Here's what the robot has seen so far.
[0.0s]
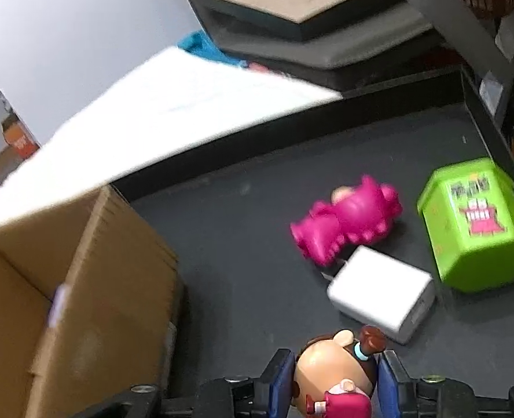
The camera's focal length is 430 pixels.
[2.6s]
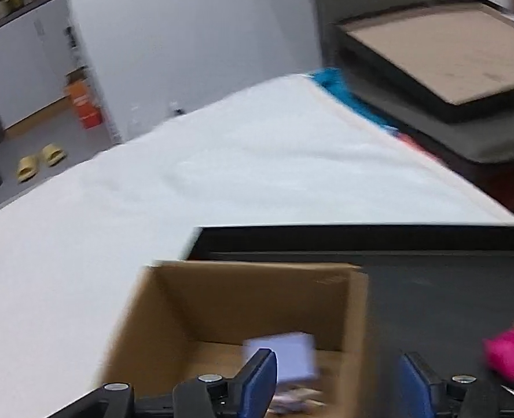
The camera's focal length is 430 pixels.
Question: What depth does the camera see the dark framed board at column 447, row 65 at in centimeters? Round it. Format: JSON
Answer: {"result_cm": 66}

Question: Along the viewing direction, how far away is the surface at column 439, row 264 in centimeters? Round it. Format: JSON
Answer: {"result_cm": 35}

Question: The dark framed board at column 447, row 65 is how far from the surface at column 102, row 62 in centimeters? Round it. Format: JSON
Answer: {"result_cm": 122}

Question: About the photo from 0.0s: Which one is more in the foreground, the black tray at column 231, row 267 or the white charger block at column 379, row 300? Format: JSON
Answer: {"result": "white charger block"}

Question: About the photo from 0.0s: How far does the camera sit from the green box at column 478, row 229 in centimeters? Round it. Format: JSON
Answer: {"result_cm": 18}

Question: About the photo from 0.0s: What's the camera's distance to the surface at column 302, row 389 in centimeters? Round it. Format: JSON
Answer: {"result_cm": 12}

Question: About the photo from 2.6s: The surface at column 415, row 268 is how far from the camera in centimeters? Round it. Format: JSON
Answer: {"result_cm": 35}

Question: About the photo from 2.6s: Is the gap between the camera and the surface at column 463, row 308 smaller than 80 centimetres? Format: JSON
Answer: {"result": true}

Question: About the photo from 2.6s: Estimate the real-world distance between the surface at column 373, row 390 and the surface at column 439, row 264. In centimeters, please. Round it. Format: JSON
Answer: {"result_cm": 14}

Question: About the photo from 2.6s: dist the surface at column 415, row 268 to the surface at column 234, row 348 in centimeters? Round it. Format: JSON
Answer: {"result_cm": 17}

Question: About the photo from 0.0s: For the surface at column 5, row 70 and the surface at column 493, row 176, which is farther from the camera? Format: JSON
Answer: {"result": "surface at column 5, row 70"}

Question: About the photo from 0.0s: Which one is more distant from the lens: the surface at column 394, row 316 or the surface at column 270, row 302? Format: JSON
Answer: {"result": "surface at column 270, row 302"}

